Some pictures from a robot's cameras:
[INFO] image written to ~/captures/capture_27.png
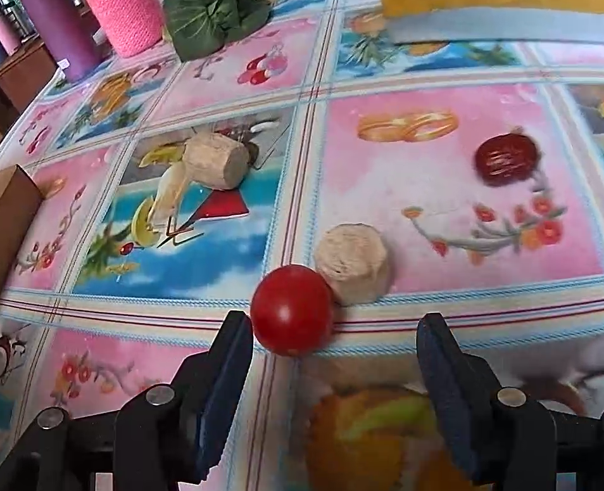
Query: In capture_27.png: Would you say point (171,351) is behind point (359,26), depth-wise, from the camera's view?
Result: No.
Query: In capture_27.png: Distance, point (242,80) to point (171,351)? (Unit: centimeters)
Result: 20.3 cm.
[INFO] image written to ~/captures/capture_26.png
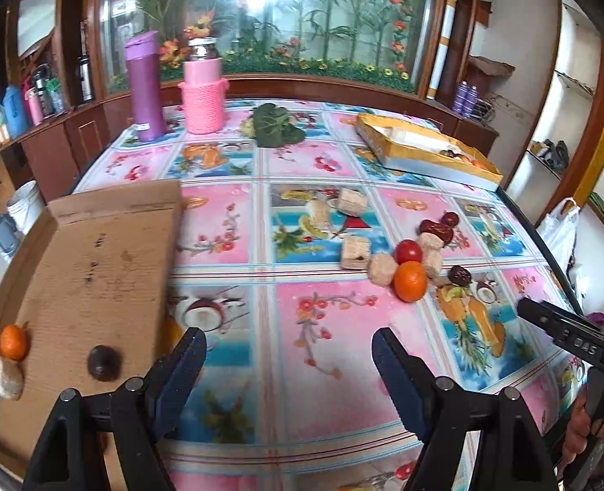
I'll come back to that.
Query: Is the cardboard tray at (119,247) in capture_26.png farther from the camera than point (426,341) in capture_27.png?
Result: Yes.
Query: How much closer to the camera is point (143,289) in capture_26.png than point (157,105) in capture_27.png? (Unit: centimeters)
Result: 10.7 cm.
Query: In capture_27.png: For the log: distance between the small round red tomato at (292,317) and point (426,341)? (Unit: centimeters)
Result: 4.3 cm.
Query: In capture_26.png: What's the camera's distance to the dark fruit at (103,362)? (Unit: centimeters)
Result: 12.0 cm.
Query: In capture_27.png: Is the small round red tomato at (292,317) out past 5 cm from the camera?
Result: Yes.
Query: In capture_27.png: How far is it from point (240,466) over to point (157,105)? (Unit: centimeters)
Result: 27.5 cm.
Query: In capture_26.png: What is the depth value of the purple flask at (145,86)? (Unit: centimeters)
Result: 33.1 cm.
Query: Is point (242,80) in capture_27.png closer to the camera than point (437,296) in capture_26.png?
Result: No.
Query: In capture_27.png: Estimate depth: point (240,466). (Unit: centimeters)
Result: 12.3 cm.
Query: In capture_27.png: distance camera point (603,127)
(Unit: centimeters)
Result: 15.3 cm.
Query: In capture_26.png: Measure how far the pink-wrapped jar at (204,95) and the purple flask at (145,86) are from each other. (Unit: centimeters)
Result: 11.6 cm.
